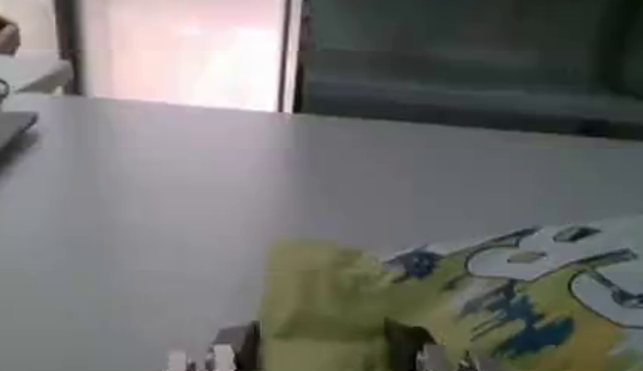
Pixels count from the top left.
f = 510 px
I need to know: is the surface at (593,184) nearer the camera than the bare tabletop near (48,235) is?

No

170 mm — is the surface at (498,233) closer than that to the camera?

No

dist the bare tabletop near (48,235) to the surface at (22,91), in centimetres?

37.0 cm

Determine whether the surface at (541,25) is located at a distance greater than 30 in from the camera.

Yes

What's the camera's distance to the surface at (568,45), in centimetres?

152.6 cm

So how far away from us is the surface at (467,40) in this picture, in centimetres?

148.9 cm

